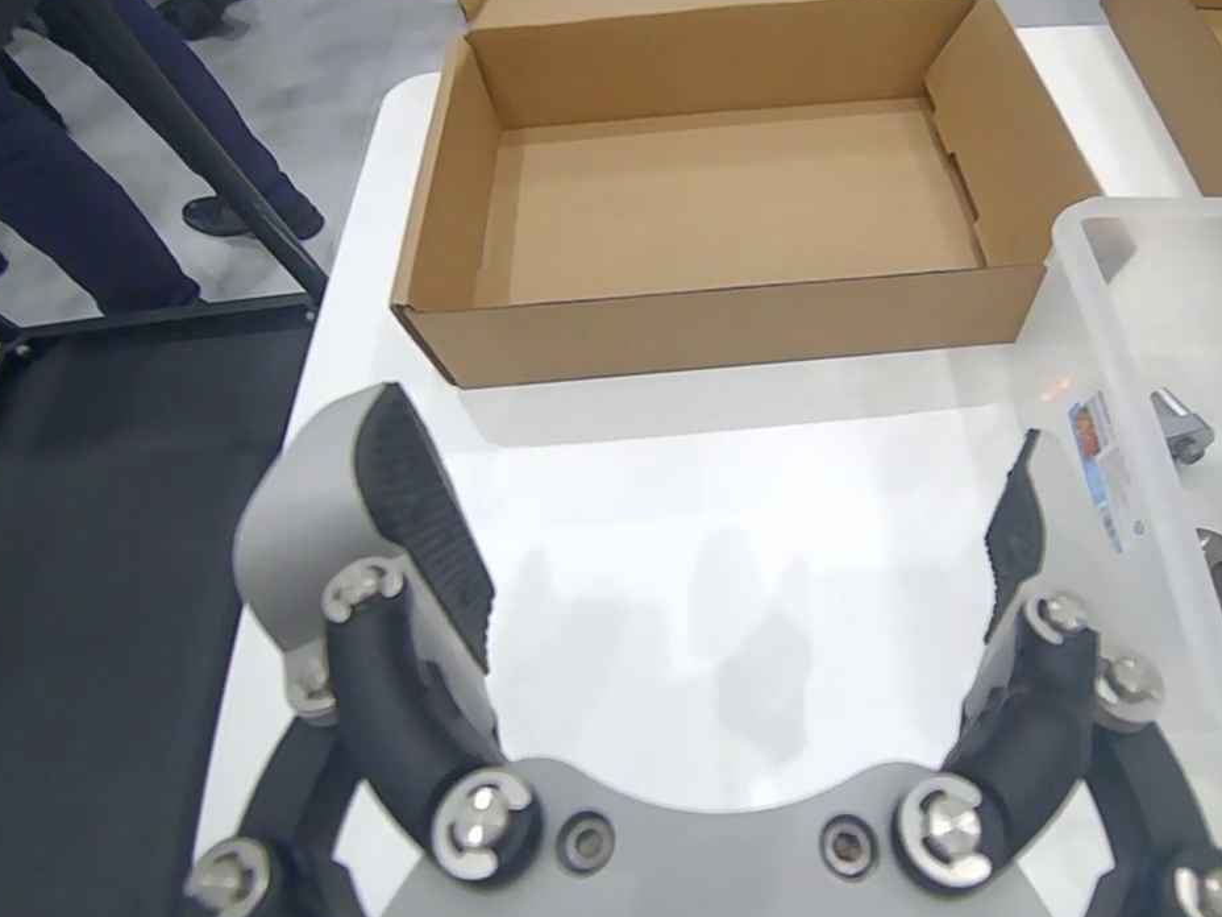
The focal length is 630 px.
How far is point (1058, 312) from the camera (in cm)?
25.9
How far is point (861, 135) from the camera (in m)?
0.402
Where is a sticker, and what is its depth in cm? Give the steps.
Position in the image: (1093, 430)
Edge pixels: (1083, 403), (1128, 537)
Size in the image = sqrt((1128 - 1083)^2 + (537 - 403)^2) = 141 px
True size ≈ 5.2 cm
Depth = focal length * true size / size in the image = 630 * 5.2 / 141 = 23.2 cm
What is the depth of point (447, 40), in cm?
138.5
